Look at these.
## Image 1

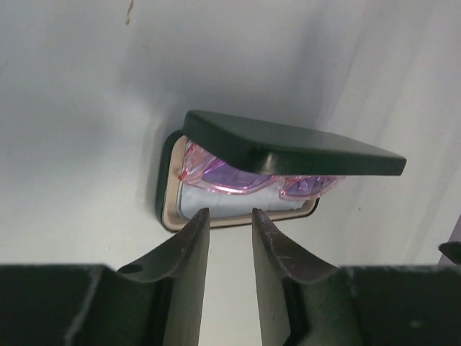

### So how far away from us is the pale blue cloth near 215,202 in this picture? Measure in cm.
roughly 21.5 centimeters

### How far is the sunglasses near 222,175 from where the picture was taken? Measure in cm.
roughly 19.8 centimeters

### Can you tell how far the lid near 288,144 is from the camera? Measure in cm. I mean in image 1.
roughly 13.7 centimeters

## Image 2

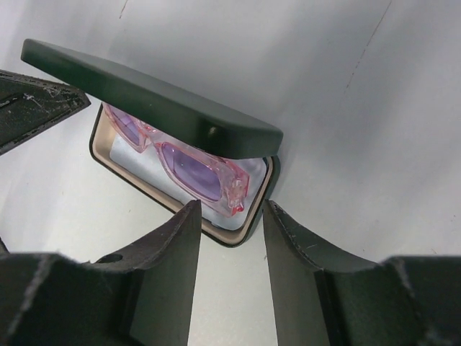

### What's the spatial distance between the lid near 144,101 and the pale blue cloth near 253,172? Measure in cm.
roughly 8.0 centimeters

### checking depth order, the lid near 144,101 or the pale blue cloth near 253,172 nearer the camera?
the lid

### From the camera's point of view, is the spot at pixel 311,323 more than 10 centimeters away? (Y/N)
N

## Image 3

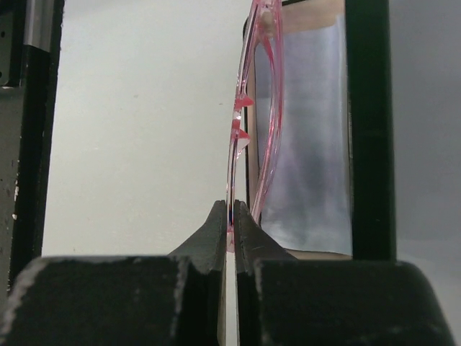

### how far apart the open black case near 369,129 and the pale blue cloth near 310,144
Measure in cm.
roughly 8.4 centimeters

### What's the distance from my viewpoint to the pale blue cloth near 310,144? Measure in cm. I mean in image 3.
roughly 18.4 centimeters

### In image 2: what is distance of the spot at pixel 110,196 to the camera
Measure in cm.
roughly 25.3 centimeters

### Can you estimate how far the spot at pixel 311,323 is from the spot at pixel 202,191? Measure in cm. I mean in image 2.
roughly 12.9 centimeters

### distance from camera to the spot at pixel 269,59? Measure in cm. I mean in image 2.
roughly 18.4 centimeters

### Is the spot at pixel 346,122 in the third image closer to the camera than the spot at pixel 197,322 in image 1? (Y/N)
N

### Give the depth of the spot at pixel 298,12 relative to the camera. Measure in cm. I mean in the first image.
roughly 21.3 centimeters

